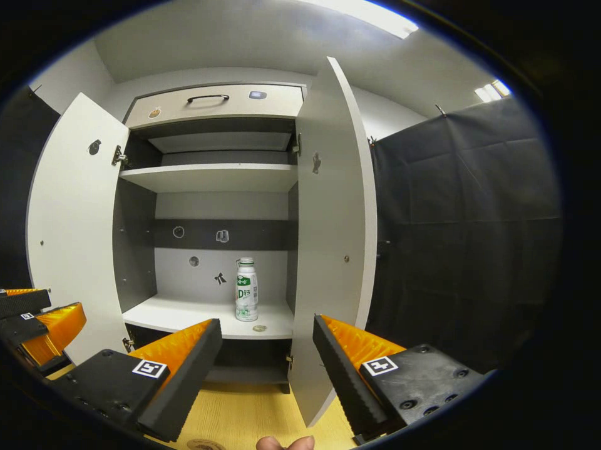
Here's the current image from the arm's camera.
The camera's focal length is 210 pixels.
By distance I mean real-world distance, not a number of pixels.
The vector from point (x=236, y=267) to point (x=246, y=110) has a length of 57 cm.
The scene depth at point (x=236, y=267) is 67 cm.
Between point (x=280, y=144) and point (x=154, y=318), the one lying at greater depth is point (x=280, y=144).
From the viewpoint of this photo, point (x=263, y=269) is 70 cm away.
The camera is separated from point (x=246, y=110) by 42 cm.
Going straight from point (x=154, y=318) to point (x=280, y=144) covers 73 cm.
Checking point (x=203, y=265) against point (x=279, y=114), the one with less depth is point (x=279, y=114).
